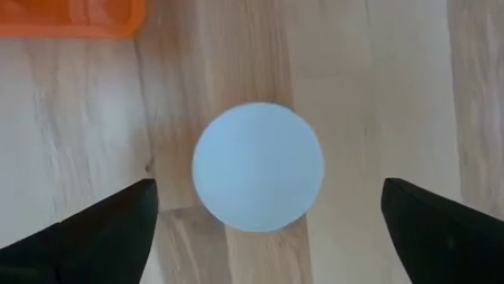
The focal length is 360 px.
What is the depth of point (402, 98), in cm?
19.2
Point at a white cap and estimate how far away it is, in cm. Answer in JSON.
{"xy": [256, 165], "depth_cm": 12.3}
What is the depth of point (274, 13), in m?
0.185
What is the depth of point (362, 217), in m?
0.195
